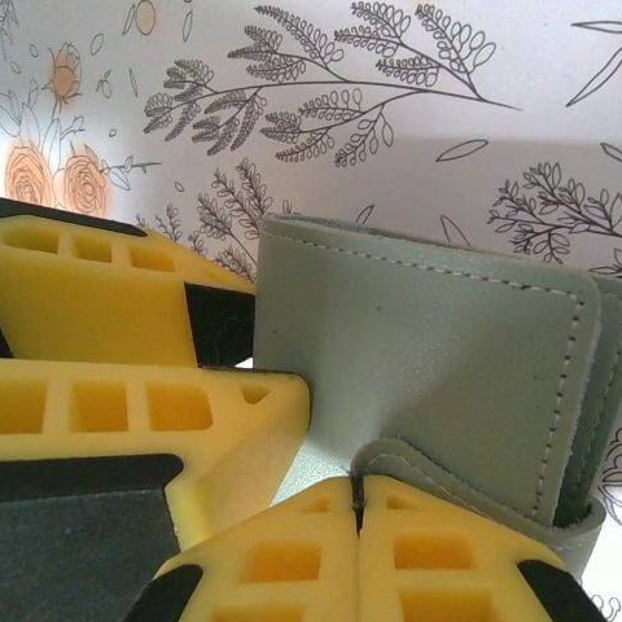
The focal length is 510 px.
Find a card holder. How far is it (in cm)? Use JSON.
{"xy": [465, 369], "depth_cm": 8.2}
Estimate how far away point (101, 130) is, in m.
0.17
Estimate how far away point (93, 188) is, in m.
0.18
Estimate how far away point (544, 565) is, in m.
0.06
